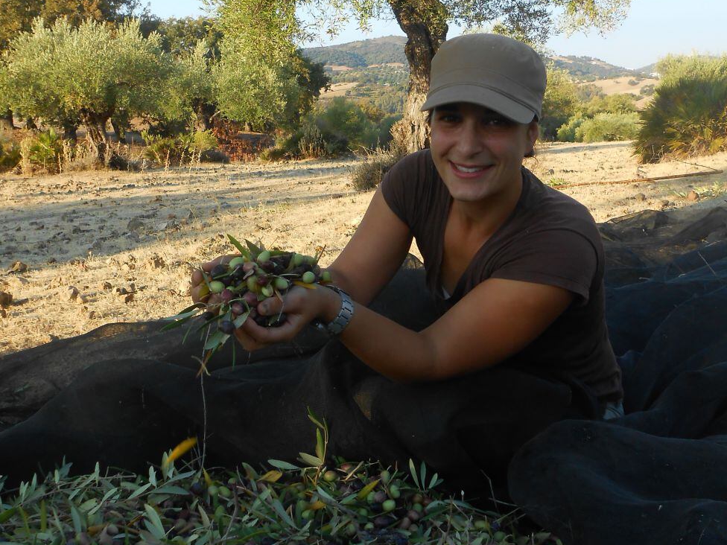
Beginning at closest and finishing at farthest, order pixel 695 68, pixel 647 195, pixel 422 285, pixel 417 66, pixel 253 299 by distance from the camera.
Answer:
pixel 253 299 → pixel 422 285 → pixel 647 195 → pixel 417 66 → pixel 695 68

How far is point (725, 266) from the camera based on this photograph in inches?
144

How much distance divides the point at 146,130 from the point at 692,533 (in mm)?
18104

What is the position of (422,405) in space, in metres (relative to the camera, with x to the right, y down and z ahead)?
(0.17, 0.38, 1.94)

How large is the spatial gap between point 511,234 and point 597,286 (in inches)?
12.1

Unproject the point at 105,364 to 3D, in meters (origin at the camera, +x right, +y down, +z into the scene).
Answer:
(-0.86, 0.31, 2.24)

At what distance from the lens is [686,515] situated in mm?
1430

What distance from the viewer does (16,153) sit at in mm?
13434

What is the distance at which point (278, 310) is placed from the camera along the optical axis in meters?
1.69

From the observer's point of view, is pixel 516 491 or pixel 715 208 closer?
pixel 516 491

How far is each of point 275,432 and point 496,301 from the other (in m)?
0.80

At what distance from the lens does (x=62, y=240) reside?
6.74 m

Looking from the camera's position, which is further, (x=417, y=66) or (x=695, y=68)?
(x=695, y=68)

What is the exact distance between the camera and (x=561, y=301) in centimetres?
194

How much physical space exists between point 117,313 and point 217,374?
2.32 meters

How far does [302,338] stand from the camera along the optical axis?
2943 mm

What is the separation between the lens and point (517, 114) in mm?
1909

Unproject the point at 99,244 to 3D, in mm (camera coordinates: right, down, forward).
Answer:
(-2562, -271, 6532)

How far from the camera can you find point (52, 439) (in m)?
2.08

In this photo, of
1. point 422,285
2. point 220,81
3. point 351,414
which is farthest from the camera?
point 220,81

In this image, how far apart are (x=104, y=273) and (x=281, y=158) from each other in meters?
13.1

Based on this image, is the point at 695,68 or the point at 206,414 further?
the point at 695,68

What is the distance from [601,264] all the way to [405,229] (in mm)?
738
